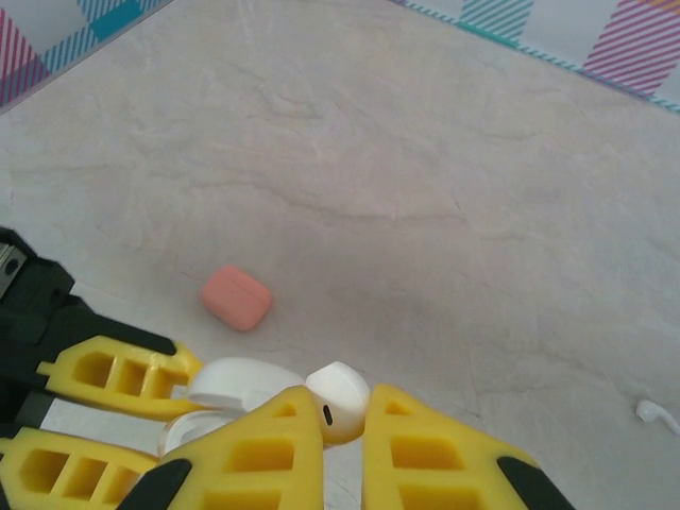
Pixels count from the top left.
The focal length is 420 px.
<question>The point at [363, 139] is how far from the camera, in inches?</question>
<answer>Looks like 18.4 inches.</answer>
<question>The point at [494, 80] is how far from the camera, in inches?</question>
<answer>Looks like 20.0 inches.</answer>
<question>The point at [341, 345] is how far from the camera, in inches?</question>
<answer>Looks like 14.1 inches.</answer>
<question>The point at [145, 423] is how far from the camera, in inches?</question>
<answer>Looks like 13.1 inches.</answer>
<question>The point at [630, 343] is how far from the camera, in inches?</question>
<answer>Looks like 13.8 inches.</answer>
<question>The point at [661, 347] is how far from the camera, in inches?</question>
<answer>Looks like 13.7 inches.</answer>
